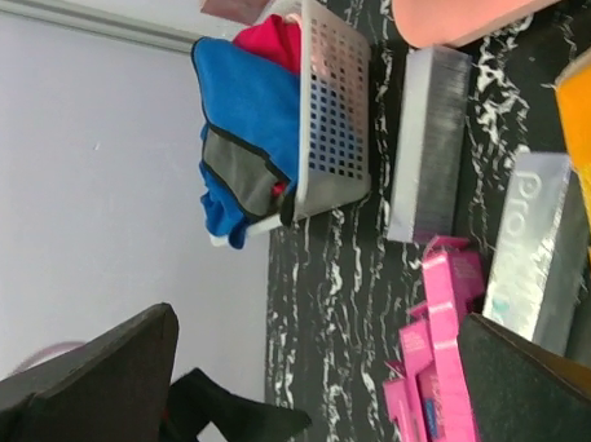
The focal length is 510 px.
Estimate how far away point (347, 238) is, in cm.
62.2
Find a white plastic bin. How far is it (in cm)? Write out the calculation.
Position in the image: (333, 98)
Edge pixels: (314, 0), (340, 205)
Span in pixels = √((340 - 314)² + (205 - 0)²) = 207 px
Actual span ≈ 21.8 cm
Depth = focal length · actual span / span in pixels = 510 · 21.8 / 207 = 53.7 cm
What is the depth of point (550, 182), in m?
0.32
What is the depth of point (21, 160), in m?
0.75
